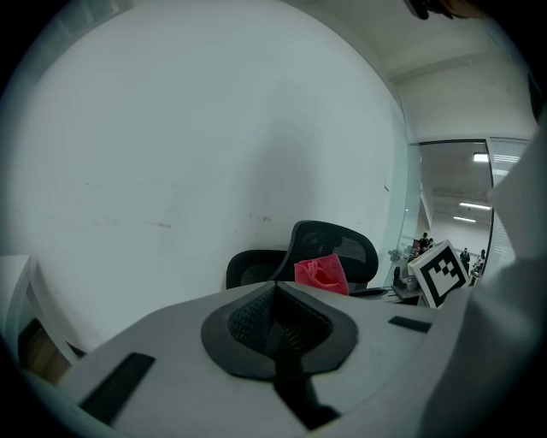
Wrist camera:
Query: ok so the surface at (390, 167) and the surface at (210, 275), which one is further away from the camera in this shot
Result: the surface at (390, 167)
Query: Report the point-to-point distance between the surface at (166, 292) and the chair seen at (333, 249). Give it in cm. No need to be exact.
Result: about 51 cm
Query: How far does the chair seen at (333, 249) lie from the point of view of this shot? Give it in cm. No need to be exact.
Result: about 34 cm
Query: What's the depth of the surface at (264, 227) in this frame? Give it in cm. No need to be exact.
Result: about 38 cm
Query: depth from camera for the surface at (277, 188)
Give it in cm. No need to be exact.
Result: about 39 cm
